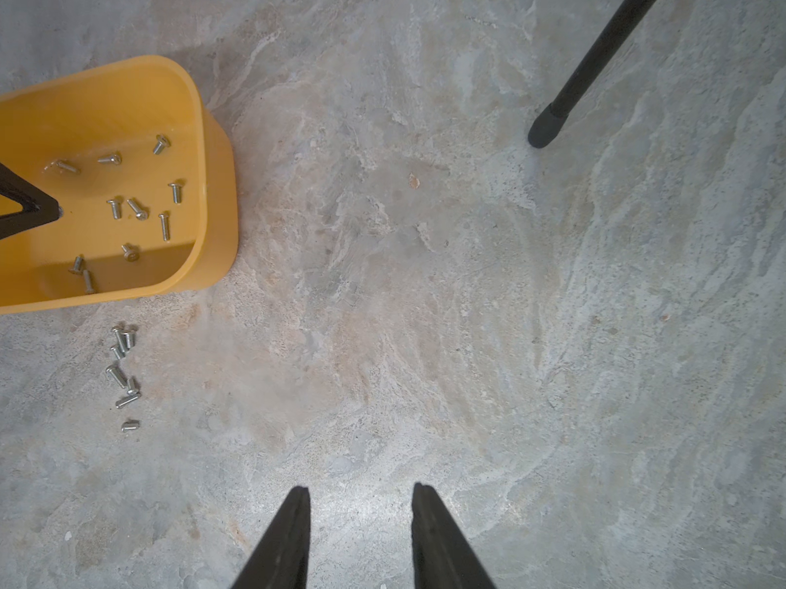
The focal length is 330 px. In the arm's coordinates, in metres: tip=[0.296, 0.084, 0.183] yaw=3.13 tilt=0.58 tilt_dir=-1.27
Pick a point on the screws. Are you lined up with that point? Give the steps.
Screws: pixel (137, 207)
Where the gripper would land: (405, 399)
Gap right in the picture ≈ -0.249 m
Gap up in the picture ≈ 0.159 m
Picture right, in the arm's axes = (cos(yaw), sin(yaw)) = (cos(3.13), sin(3.13)) = (-1.000, 0.012)
Picture up, in the arm's axes = (-sin(yaw), cos(yaw)) = (-0.012, -1.000)
Move = gap right * picture right + gap up * picture up = -0.249 * (-1.000, 0.012) + 0.159 * (-0.012, -1.000) = (0.247, -0.162) m
Goal = tip + move = (0.296, 0.084) + (0.247, -0.162) = (0.543, -0.078) m
Distance to move = sqrt(0.247^2 + (-0.162)^2) = 0.295 m
Lined up (within 0.02 m)? 0.295 >= 0.02, so no
